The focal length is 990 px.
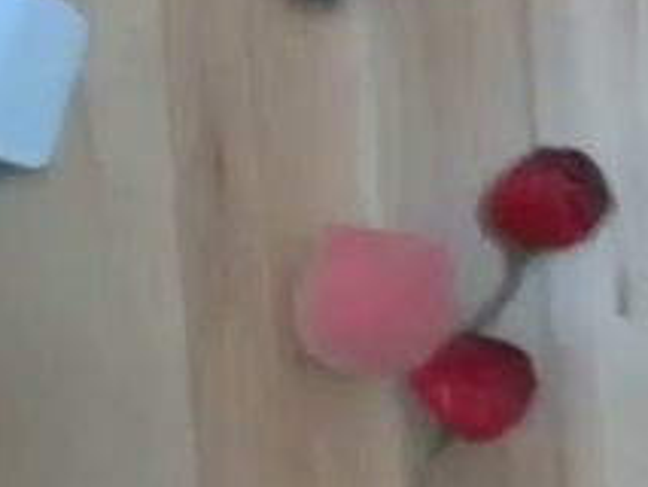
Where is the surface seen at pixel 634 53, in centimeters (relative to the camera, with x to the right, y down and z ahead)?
(6.6, -4.0, 22.0)

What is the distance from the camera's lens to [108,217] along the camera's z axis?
211 millimetres

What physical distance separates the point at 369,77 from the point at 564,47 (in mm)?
42

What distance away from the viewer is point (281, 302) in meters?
0.21

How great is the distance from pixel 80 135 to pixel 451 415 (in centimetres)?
9.8

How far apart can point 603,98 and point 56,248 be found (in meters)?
0.12

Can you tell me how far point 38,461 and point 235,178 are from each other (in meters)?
0.07

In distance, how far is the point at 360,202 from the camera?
0.702 feet

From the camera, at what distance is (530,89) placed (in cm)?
21.8

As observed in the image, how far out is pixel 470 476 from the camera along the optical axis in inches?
8.26

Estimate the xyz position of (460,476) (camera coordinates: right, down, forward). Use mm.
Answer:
(29, 50, 210)

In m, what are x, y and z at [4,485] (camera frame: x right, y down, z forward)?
(-0.069, 0.052, 0.205)

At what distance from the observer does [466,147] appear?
21.6 cm

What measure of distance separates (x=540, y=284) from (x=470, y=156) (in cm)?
3.1

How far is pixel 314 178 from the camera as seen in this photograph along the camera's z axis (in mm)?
214

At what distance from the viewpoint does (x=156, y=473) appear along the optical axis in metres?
0.21

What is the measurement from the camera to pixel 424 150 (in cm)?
21.6

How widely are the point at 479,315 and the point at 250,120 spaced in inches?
2.52
